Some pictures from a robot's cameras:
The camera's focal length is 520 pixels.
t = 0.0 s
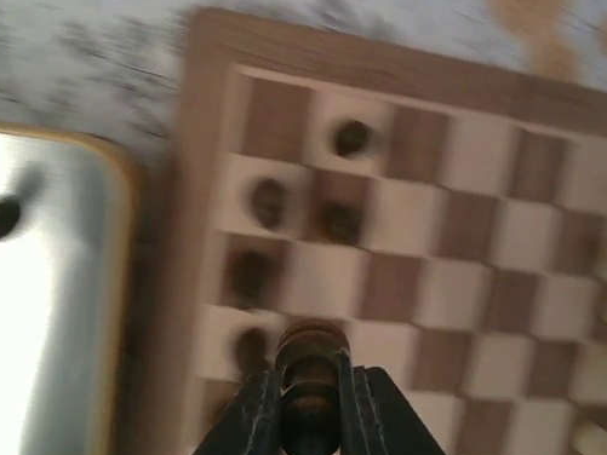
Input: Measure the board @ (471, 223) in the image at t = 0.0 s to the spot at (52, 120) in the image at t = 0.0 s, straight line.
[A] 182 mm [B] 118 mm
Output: A
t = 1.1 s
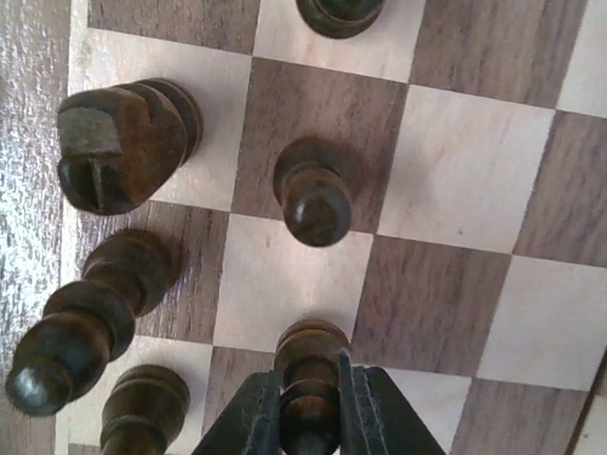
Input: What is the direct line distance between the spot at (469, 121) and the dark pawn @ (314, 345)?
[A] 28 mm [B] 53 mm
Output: B
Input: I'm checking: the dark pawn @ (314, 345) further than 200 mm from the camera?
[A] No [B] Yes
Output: A
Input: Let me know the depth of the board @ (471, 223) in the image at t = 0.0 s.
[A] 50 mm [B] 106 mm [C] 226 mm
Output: C
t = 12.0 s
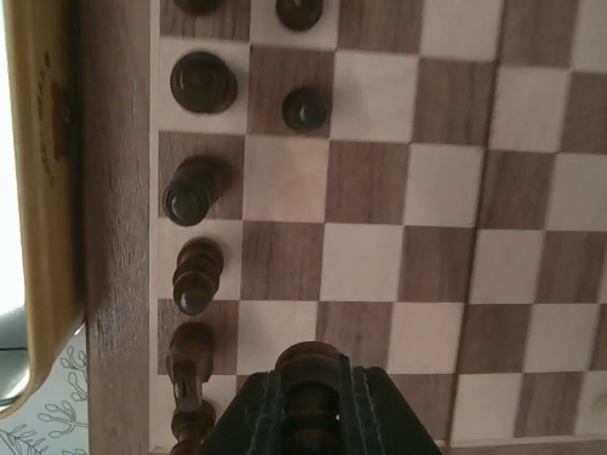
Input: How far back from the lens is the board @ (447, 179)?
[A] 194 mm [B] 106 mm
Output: A
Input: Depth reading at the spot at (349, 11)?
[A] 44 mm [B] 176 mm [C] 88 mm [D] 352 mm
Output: B
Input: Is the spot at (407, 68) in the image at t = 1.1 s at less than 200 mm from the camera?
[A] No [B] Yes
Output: B
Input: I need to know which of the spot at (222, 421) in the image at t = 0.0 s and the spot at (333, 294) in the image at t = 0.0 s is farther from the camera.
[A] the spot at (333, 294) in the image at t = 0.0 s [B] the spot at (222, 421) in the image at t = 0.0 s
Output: A
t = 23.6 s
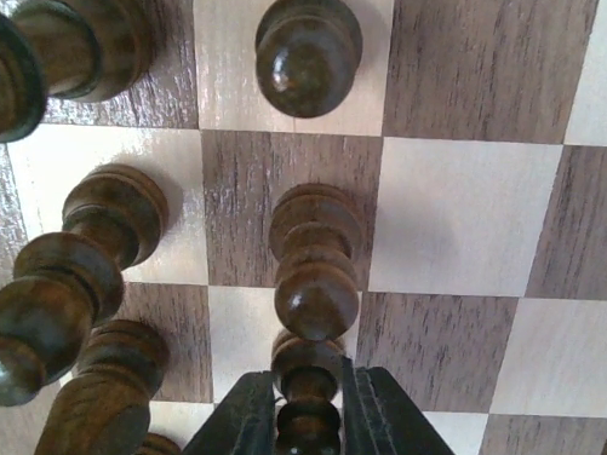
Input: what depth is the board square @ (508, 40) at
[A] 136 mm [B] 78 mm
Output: B
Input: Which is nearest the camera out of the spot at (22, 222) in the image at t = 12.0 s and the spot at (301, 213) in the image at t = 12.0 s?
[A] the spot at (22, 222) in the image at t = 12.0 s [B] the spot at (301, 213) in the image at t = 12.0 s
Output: A
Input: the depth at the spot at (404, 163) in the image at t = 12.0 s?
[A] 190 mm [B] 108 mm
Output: A
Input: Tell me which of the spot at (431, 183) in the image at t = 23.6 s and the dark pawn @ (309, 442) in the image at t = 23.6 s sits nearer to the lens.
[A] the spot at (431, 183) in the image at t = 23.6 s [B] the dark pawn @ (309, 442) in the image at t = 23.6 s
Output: B
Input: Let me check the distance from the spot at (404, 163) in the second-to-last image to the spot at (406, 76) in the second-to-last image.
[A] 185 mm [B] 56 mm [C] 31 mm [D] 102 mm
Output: C
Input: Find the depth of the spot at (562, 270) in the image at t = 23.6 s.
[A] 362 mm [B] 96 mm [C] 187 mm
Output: B
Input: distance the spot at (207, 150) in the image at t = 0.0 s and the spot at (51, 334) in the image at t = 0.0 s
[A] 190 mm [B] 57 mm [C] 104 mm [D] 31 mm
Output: C
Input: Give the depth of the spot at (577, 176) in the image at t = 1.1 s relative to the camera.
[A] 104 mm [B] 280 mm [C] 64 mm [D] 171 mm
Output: A
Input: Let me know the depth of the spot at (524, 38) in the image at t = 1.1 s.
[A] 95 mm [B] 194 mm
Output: A
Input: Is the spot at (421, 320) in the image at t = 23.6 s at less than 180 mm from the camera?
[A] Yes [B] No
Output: A
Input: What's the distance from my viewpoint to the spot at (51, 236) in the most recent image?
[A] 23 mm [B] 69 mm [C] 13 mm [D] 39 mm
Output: B
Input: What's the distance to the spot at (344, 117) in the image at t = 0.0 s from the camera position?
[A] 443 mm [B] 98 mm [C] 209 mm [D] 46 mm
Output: C
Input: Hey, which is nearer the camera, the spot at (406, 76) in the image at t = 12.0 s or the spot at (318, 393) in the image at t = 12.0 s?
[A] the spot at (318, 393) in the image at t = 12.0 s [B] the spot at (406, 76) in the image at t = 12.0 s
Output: A
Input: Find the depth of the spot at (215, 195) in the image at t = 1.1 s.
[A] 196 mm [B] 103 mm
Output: B
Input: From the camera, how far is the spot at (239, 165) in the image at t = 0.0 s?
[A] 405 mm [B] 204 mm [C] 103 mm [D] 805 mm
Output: B
